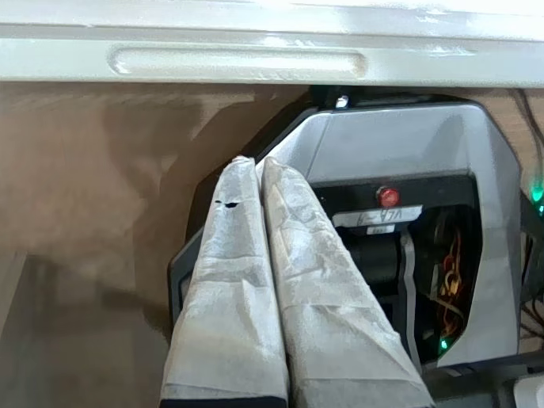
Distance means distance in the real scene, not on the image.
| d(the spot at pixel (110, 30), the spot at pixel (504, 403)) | 33.8 cm |
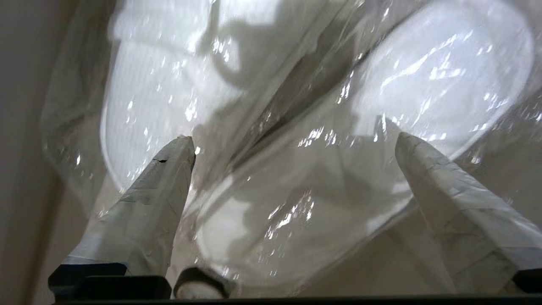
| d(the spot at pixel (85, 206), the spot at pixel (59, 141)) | 9.4 cm |
